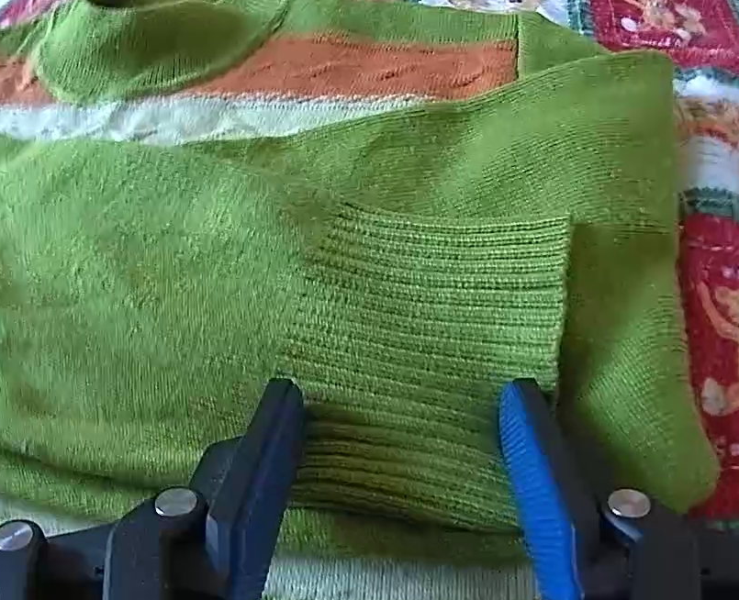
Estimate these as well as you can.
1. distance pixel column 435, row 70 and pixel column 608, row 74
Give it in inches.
about 2.6 in
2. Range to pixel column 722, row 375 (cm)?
about 12.1 cm
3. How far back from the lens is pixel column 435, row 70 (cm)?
about 19.5 cm
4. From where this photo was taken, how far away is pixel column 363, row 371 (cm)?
about 11.7 cm
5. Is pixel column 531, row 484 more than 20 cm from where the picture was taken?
no
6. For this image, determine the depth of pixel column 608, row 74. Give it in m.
about 0.158 m
